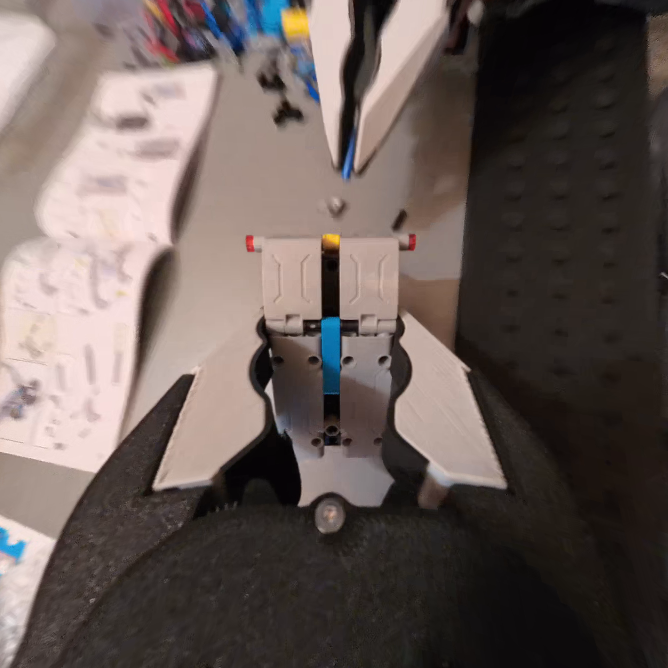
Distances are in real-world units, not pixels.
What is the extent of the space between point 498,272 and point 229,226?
20.1 centimetres

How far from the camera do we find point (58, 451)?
208 mm

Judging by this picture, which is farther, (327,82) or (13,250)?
(13,250)

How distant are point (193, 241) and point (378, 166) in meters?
0.161

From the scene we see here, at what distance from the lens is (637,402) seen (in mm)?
143

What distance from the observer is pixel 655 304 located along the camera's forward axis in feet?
0.493

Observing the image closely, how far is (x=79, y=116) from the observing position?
287 mm

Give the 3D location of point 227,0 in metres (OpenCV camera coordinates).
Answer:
(-0.105, -0.328, 0.276)

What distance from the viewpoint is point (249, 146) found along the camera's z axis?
0.797ft

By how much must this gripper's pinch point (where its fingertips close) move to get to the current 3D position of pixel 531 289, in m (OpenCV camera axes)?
(0.115, -0.011, 0.010)

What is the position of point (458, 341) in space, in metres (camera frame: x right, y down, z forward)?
(0.078, 0.005, 0.176)

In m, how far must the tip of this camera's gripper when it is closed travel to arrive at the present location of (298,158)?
0.156

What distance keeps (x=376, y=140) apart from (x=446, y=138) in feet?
0.380

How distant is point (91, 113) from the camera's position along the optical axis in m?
0.285

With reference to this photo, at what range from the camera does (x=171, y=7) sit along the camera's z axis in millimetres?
292

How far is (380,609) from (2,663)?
0.236m

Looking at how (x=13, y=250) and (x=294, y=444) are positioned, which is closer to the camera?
(x=294, y=444)

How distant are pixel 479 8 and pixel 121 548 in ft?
1.232

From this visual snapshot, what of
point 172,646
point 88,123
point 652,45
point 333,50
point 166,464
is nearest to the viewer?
point 172,646

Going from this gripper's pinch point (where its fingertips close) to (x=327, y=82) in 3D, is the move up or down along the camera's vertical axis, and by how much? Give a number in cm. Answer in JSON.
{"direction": "up", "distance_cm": 10.2}

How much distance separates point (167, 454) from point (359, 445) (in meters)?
0.094

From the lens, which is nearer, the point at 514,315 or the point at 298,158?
the point at 514,315

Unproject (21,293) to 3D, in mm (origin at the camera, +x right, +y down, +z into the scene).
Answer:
(-249, -32, 224)

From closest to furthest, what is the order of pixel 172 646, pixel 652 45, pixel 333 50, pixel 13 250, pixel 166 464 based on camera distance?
pixel 172 646 < pixel 166 464 < pixel 333 50 < pixel 652 45 < pixel 13 250

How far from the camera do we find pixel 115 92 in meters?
0.282

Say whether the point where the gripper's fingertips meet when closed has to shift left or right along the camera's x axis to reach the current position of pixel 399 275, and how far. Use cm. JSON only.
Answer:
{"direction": "right", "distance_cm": 4.6}

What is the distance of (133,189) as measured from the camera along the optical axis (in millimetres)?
235
